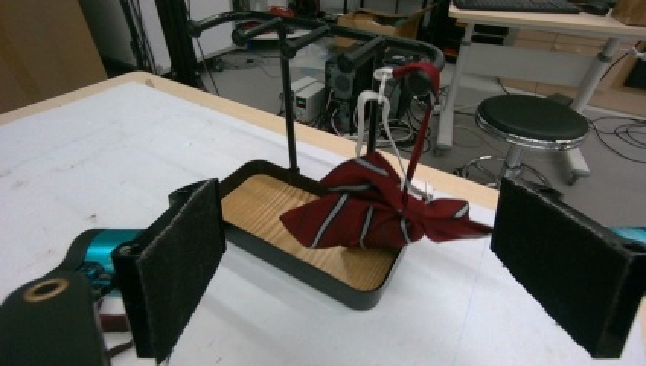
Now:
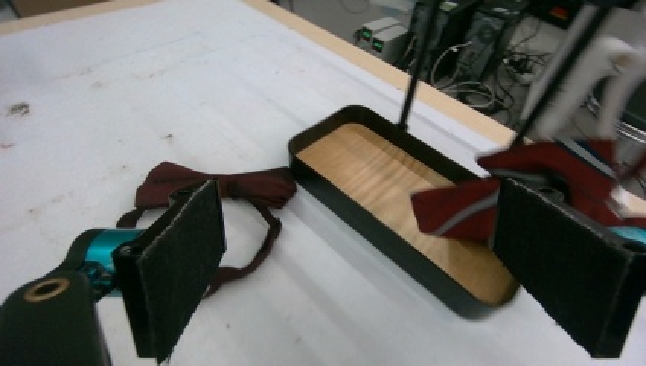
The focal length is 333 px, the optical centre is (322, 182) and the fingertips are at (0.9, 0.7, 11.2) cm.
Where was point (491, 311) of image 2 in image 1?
[376, 299]
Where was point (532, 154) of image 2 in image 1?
[344, 171]
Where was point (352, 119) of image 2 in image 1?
[255, 172]
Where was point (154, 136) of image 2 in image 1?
[78, 219]
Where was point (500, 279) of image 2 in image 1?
[381, 272]
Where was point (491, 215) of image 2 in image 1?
[344, 219]
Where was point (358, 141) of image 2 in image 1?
[262, 188]
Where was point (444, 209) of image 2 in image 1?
[305, 223]
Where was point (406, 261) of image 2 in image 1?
[307, 276]
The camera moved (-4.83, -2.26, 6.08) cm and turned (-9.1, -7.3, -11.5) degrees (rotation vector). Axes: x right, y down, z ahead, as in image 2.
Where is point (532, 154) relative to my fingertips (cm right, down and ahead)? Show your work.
In image 1: (344, 171)
Lens distortion: small
Without the rotation = (344, 171) rotated by (9.1, 7.3, 11.5) degrees = (395, 126)
Parallax in x = 395 − 532 = -137 px
Pixels from centre = 395 − 322 = 73 px
Depth = (focal length × move right − pixels from centre × move ahead) ÷ parallax = (333 × (-4.83) − 73 × 6.08) ÷ (-137) = (-1608.39 − 443.84) ÷ (-137) = -2052.23 ÷ (-137) = 15.0 cm
Right of the camera = (x − centre x) × depth ÷ focal length = (532 − 322) × 15.0 ÷ 333 = 9.5 cm
Down from the camera = (y − centre y) × depth ÷ focal length = (154 − 182) × 15.0 ÷ 333 = -1.3 cm
Offset = (right, down, depth) − fingertips = (9.5, -1.3, 15.0) − (0.9, 0.7, 11.2) = (8.6, -2.0, 3.8) cm
If I closed now, would that point be between the fingertips? no
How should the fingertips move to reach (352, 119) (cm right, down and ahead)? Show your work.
In image 1: (255, 172)
Lens distortion: small
Without the rotation = (255, 172) rotated by (9.1, 7.3, 11.5) degrees = (306, 110)
Parallax in x = 306 − 352 = -46 px
Pixels from centre = 306 − 322 = -16 px
Depth = (focal length × move right − pixels from centre × move ahead) ÷ parallax = (333 × (-4.83) − (-16) × 6.08) ÷ (-46) = (-1608.39 − (-97.28)) ÷ (-46) = -1511.11 ÷ (-46) = 32.9 cm
Right of the camera = (x − centre x) × depth ÷ focal length = (352 − 322) × 32.9 ÷ 333 = 3.0 cm
Down from the camera = (y − centre y) × depth ÷ focal length = (119 − 182) × 32.9 ÷ 333 = -6.2 cm
Offset = (right, down, depth) − fingertips = (3.0, -6.2, 32.9) − (0.9, 0.7, 11.2) = (2.1, -6.9, 21.7) cm
If I closed now, would that point be between the fingertips? no
